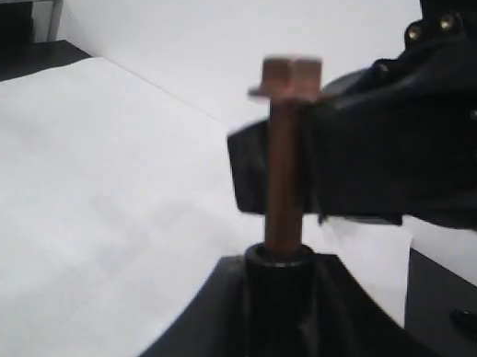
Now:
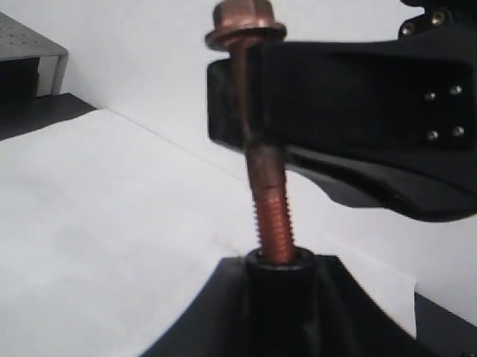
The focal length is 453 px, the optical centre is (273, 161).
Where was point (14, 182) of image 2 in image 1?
[0, 125]
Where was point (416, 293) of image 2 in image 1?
[412, 248]
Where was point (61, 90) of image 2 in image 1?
[57, 37]
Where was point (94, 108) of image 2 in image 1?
[89, 55]
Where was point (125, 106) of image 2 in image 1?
[121, 54]
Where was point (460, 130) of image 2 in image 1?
moved
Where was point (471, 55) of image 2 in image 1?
moved
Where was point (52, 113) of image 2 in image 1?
[45, 60]
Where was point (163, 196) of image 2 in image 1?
[155, 145]
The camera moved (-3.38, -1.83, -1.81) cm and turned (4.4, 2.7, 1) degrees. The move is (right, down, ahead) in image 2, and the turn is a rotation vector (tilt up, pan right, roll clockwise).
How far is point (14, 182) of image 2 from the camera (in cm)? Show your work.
In image 1: (0, 125)
Lens distortion: small
Corrected for the turn = (0, 125) rotated by (-4.4, -2.7, -1) degrees = (-29, 164)
Parallax in x = -29 - 14 = -43 px
Pixels from centre = -29 - 273 = -302 px
Depth = (focal length · move right - pixels from centre · move ahead) / parallax = (453 · (-3.38) - (-302) · (-1.81)) / (-43) = (-1531.14 - 546.62) / (-43) = -2077.76 / (-43) = 48.3 cm
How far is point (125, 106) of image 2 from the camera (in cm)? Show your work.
In image 1: (121, 54)
Lens distortion: small
Corrected for the turn = (121, 54) rotated by (-4.4, -2.7, -1) degrees = (98, 91)
Parallax in x = 98 - 125 = -27 px
Pixels from centre = 98 - 273 = -175 px
Depth = (focal length · move right - pixels from centre · move ahead) / parallax = (453 · (-3.38) - (-175) · (-1.81)) / (-27) = (-1531.14 - 316.75) / (-27) = -1847.89 / (-27) = 68.4 cm
